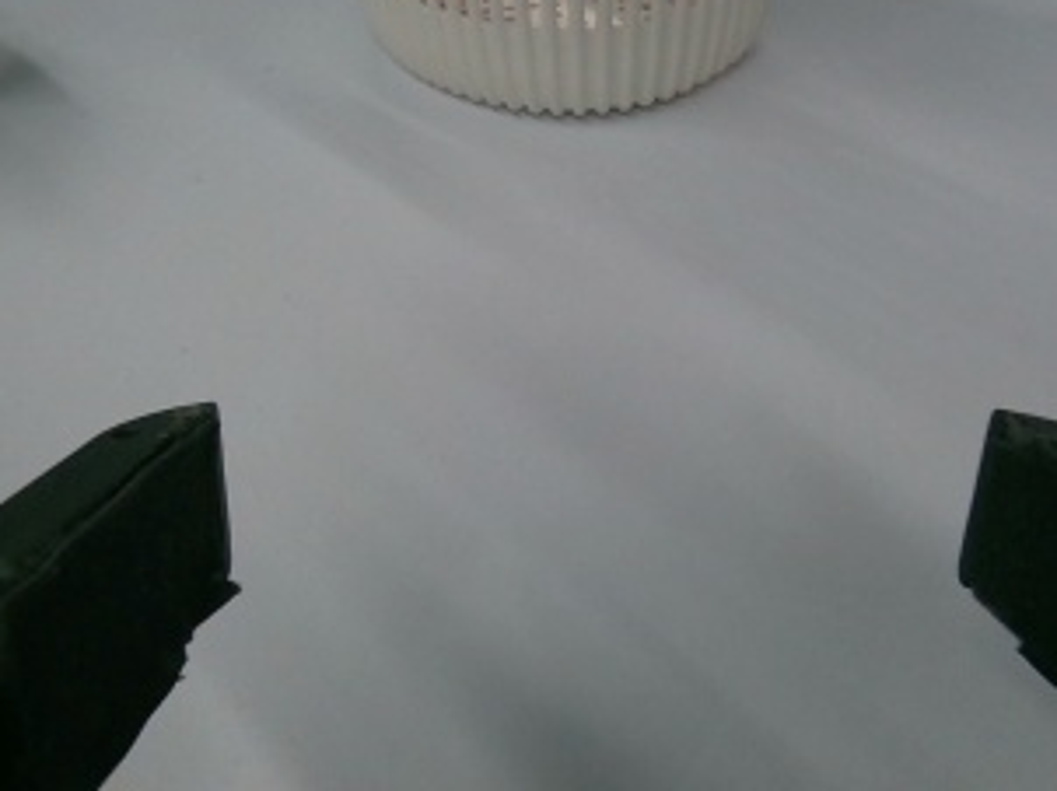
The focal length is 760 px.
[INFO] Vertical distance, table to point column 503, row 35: 28 millimeters.
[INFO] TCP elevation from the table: 51 millimeters.
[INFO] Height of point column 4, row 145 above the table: 0 millimeters.
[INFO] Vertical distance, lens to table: 144 millimeters.
